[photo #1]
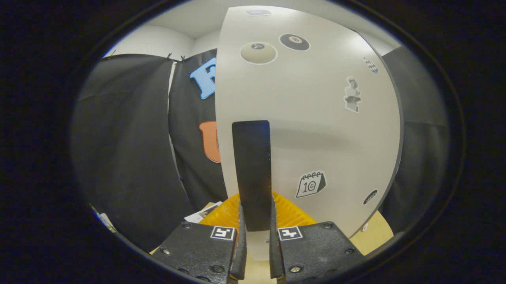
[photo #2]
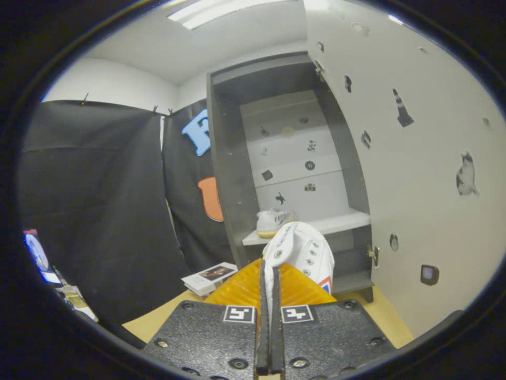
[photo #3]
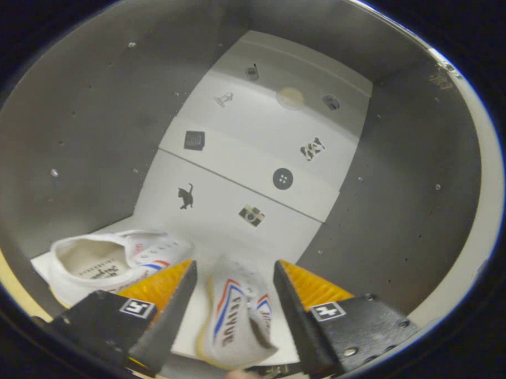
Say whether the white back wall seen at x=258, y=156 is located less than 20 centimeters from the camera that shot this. No
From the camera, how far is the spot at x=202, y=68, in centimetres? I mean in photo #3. 24.9 centimeters
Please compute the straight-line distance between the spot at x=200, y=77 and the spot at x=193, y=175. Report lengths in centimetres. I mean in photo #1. 94.9 centimeters
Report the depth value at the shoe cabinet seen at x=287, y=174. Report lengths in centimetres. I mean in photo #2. 65.0 centimeters
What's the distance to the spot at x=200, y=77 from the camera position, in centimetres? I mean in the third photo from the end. 82.9 centimeters
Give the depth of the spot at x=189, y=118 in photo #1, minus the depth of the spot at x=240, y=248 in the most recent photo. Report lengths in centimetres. 58.4 centimeters
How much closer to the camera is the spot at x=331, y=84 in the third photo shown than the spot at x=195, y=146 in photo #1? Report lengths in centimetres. 61.3 centimeters
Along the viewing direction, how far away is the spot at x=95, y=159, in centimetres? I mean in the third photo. 14.4 centimeters
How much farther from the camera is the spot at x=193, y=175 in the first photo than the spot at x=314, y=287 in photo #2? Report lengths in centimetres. 86.8 centimeters
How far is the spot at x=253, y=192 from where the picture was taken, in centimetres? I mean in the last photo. 31.1 centimeters
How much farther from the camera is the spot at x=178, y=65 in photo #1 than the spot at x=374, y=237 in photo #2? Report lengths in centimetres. 52.4 centimeters
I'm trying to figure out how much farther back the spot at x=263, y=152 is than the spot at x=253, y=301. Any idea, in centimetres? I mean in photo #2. 59.8 centimeters
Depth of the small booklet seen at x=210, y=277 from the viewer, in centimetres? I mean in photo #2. 62.4 centimeters
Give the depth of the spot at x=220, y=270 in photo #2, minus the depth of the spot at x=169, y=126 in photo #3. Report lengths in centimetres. 40.9 centimeters
